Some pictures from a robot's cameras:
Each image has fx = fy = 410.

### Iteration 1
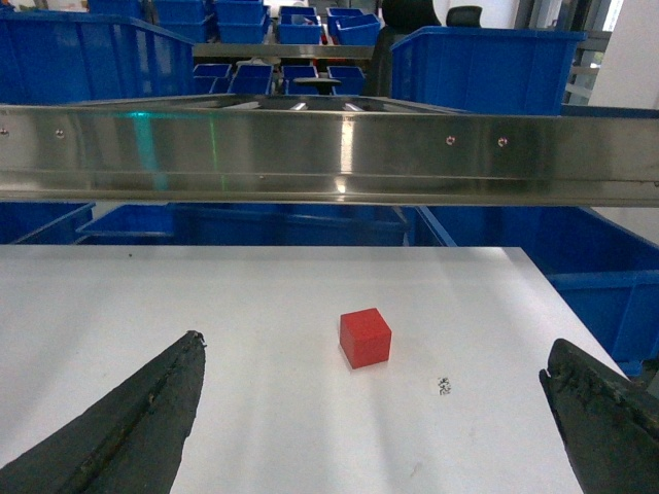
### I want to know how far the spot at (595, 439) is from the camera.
8.2 cm

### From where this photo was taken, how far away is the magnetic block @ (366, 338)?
35.2 cm

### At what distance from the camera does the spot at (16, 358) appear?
36.5 cm


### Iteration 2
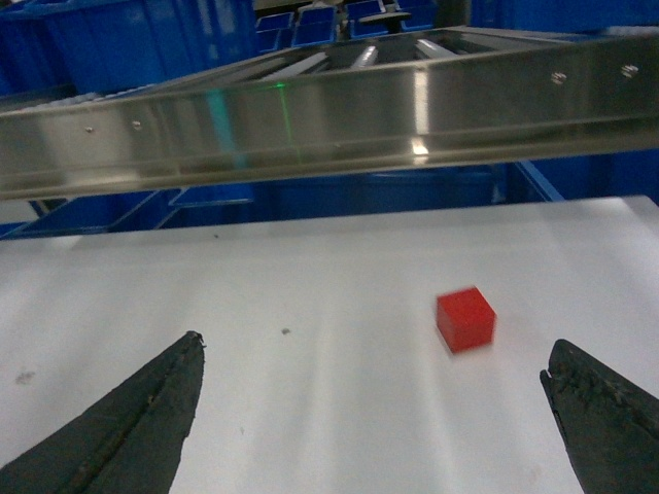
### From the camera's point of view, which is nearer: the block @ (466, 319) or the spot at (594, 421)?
The spot at (594, 421)

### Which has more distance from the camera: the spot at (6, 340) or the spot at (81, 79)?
The spot at (81, 79)

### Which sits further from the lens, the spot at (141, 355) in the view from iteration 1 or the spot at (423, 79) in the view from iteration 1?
The spot at (423, 79) in the view from iteration 1


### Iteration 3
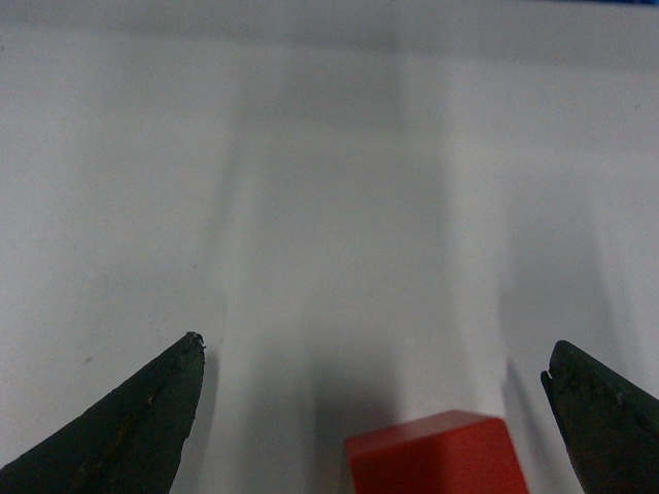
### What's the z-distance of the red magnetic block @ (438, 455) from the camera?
8.2 cm

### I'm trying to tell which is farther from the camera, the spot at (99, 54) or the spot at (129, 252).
The spot at (99, 54)

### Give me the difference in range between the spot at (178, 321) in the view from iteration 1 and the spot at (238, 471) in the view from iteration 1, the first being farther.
12.9 cm


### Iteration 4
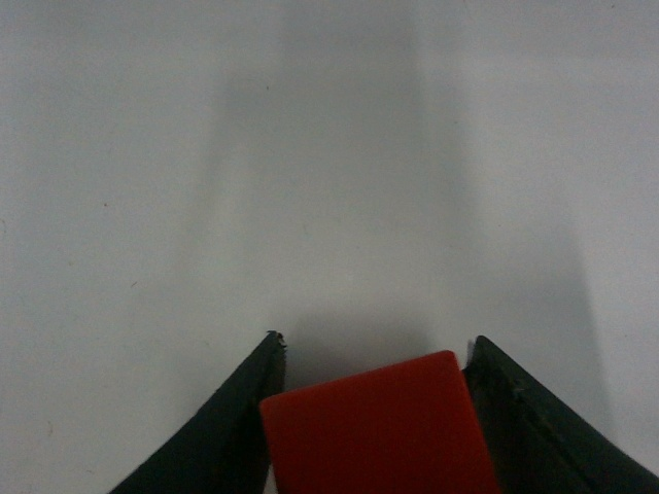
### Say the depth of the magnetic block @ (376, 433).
7.0 cm

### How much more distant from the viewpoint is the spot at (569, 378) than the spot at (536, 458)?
3.2 cm

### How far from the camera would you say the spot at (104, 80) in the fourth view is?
12.6 cm

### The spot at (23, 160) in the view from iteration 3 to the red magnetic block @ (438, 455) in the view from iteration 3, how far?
15.6 cm

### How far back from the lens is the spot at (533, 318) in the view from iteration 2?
35.0 cm

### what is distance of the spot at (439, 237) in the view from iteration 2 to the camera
45.8 cm

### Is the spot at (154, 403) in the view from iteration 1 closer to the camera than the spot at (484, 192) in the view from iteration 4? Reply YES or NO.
YES

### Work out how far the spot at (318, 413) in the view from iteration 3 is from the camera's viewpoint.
11.6 cm

